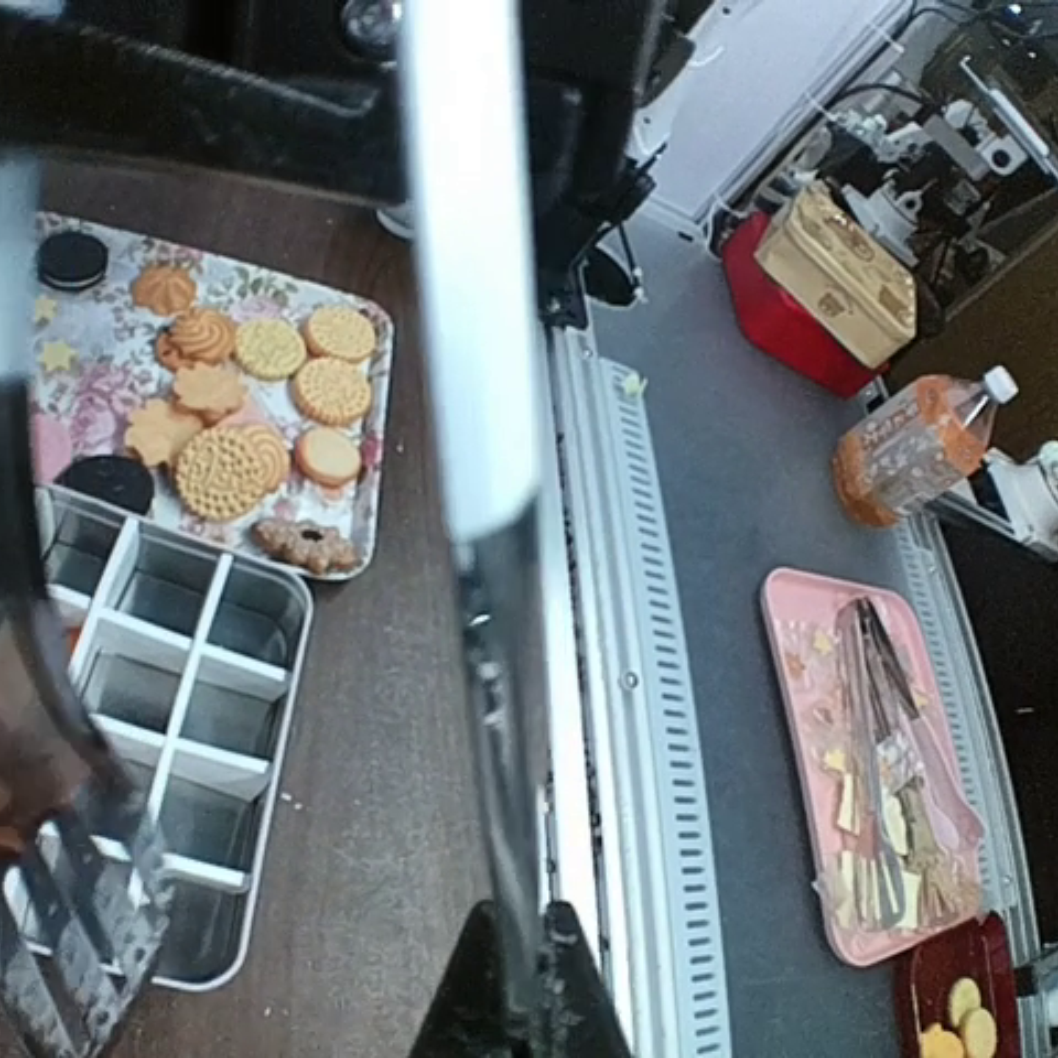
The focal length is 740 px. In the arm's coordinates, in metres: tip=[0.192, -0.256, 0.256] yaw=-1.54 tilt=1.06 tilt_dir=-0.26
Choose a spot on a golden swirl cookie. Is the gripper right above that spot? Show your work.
Golden swirl cookie: at (329, 386)
Where the gripper would land: (259, 943)
Gap right in the picture: about -0.011 m (measured parallel to the ground, though from here the point appears right of the landing spot)
Gap up in the picture: about 0.308 m
Picture right, in the arm's axes = (cos(yaw), sin(yaw)) = (cos(-1.54), sin(-1.54)) = (0.031, -1.000)
Picture up, in the arm's axes = (-sin(yaw), cos(yaw)) = (1.000, 0.031)
Move = gap right * picture right + gap up * picture up = -0.011 * (0.031, -1.000) + 0.308 * (1.000, 0.031) = (0.308, 0.021) m
Goal = tip + move = (0.192, -0.256) + (0.308, 0.021) = (0.500, -0.235) m
Distance to move = sqrt(0.308^2 + 0.021^2) = 0.309 m
Lined up (within 0.02 m)? 0.309 >= 0.02, so no
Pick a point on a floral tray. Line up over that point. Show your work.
Floral tray: at (93, 342)
Where the gripper would land: (259, 943)
Gap right in the picture: about -0.156 m
Gap up in the picture: about 0.296 m
Picture right, in the arm's axes = (cos(yaw), sin(yaw)) = (cos(-1.54), sin(-1.54)) = (0.031, -1.000)
Picture up, in the arm's axes = (-sin(yaw), cos(yaw)) = (1.000, 0.031)
Move = gap right * picture right + gap up * picture up = -0.156 * (0.031, -1.000) + 0.296 * (1.000, 0.031) = (0.291, 0.165) m
Goal = tip + move = (0.192, -0.256) + (0.291, 0.165) = (0.483, -0.091) m
Distance to move = sqrt(0.291^2 + 0.165^2) = 0.335 m
Lined up before the move (within 0.02 m)? 0.335 >= 0.02, so no
